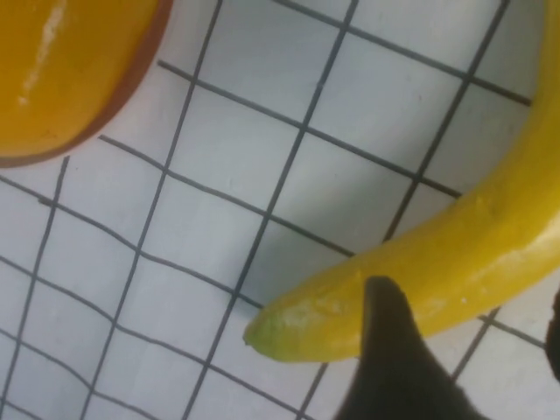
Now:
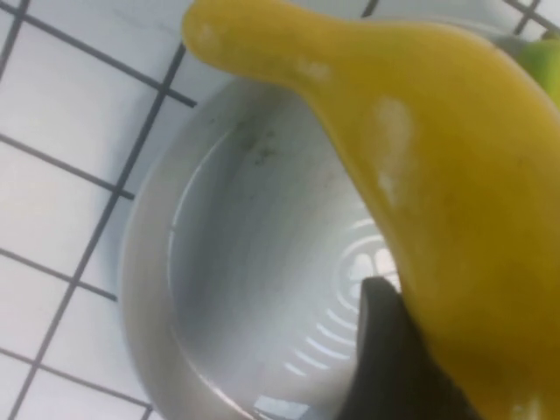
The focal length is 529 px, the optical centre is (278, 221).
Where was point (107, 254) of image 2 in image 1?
out of view
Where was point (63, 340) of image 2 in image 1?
out of view
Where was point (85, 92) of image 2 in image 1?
out of view
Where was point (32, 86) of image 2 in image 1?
out of view
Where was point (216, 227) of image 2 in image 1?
out of view
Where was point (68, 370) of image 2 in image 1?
out of view
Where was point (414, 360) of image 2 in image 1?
on the gripper
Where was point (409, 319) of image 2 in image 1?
on the gripper
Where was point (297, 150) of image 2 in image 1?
out of view
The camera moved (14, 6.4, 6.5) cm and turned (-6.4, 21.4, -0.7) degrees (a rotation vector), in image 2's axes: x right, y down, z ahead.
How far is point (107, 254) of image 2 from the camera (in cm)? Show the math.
Match in image 1: out of view, so can't triangulate
Depth ≈ 19.5 cm
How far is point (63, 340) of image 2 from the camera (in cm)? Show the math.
Match in image 1: out of view, so can't triangulate
Depth ≈ 20.5 cm
